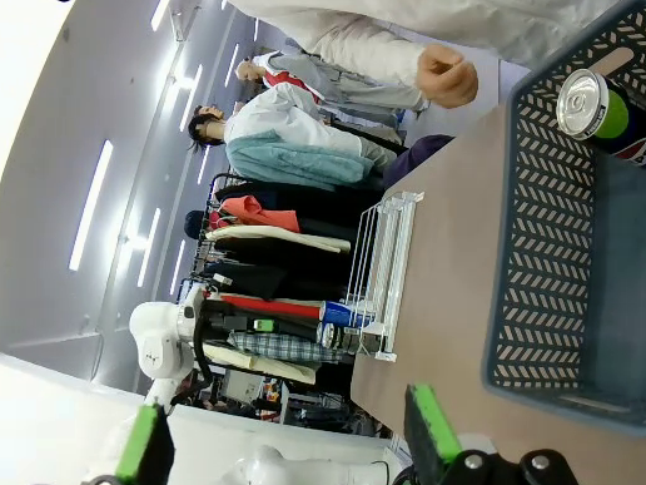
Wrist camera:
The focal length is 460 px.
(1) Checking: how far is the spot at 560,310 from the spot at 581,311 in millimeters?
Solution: 38
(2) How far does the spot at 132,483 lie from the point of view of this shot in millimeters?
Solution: 93
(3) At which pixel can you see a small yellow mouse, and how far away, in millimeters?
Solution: not found
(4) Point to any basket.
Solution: 547,251
